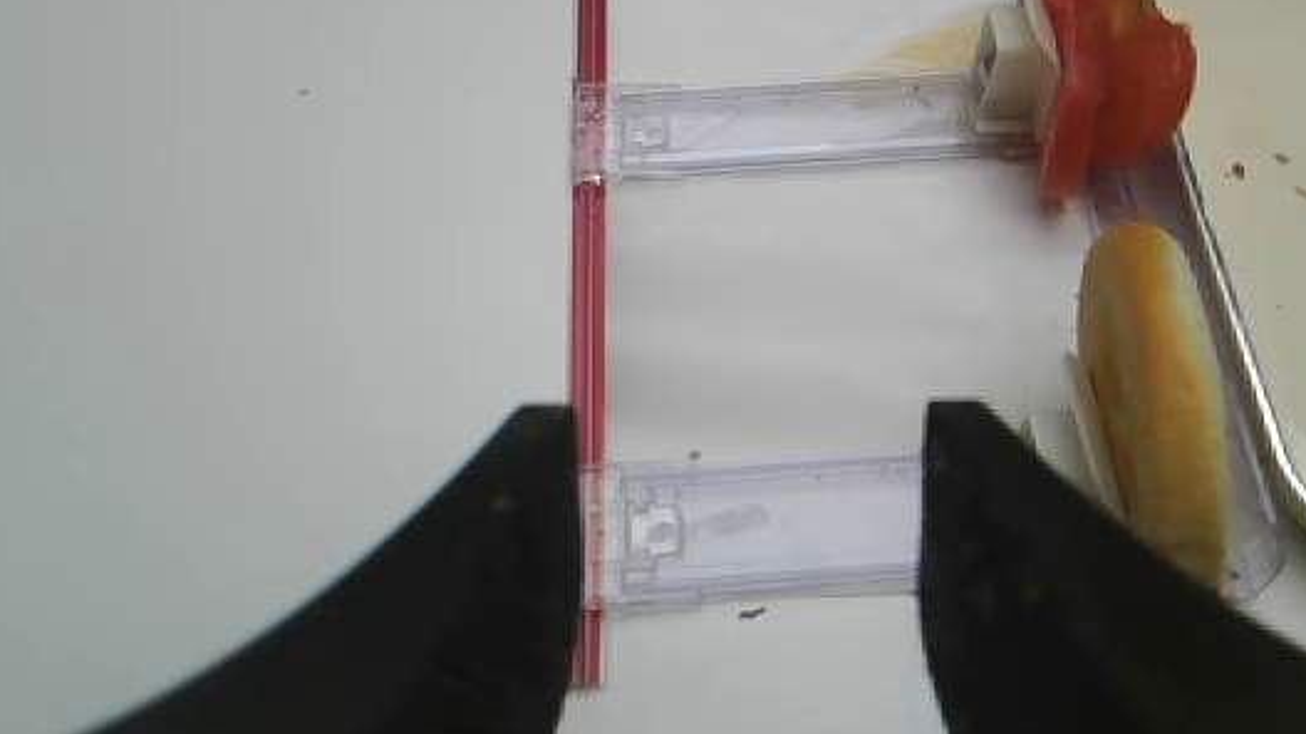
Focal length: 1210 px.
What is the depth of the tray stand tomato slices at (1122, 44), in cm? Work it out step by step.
Physical size ~ 3.8 cm
Opposite edges: (1053, 48), (1191, 41)
Size in the image = sqrt((1191 - 1053)**2 + (48 - 41)**2) = 138 px
Depth = focal length * physical size / size in the image = 1210 * 3.8 / 138 = 33.3 cm
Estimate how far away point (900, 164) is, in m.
0.399
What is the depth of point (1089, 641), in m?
0.074
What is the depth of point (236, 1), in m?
0.448
